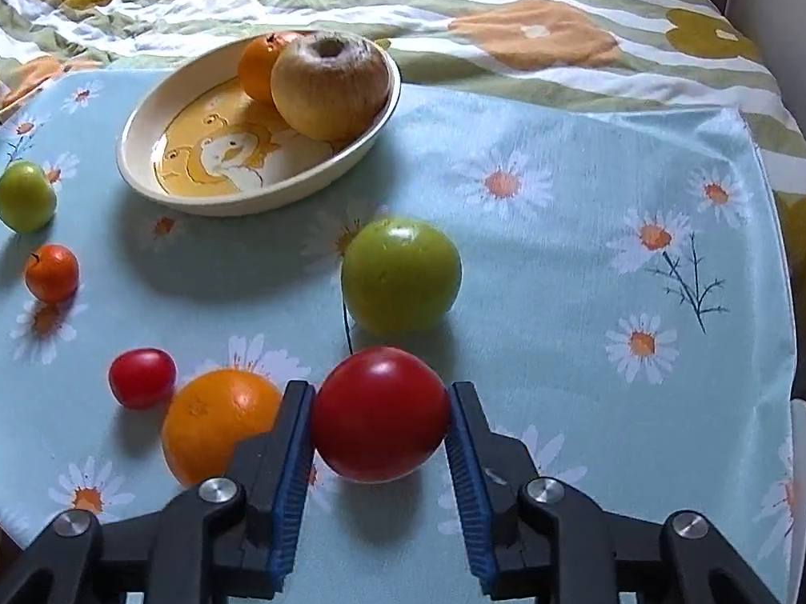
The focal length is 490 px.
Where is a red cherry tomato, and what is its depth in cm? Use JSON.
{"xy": [381, 412], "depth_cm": 10.1}
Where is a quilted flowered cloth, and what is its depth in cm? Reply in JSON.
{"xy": [621, 318], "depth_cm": 22.7}
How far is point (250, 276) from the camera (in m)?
0.266
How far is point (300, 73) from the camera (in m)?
0.263
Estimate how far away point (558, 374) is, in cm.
21.5
